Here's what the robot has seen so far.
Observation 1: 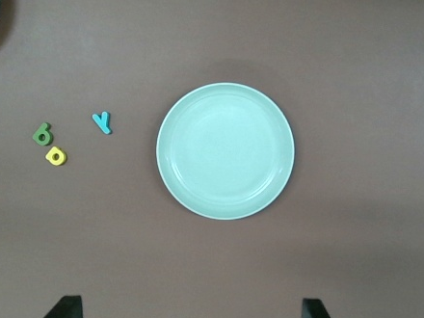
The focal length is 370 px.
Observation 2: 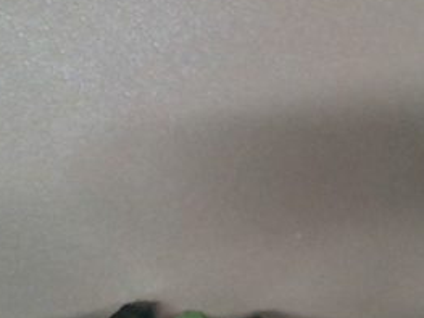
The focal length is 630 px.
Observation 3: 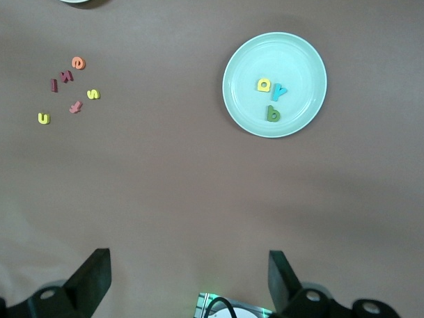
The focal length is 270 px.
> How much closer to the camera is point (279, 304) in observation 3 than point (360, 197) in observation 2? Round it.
1 inch.
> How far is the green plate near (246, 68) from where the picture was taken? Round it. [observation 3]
21 inches.
